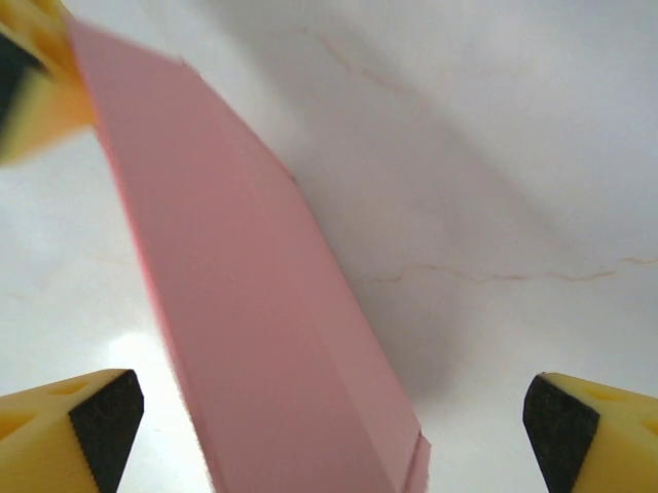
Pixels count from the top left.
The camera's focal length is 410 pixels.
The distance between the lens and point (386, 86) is 23.0 cm.
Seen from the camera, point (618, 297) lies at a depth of 20.2 cm.
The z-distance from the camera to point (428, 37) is 23.0 cm.
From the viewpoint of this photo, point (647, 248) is 20.3 cm away.
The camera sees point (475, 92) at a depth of 22.3 cm.
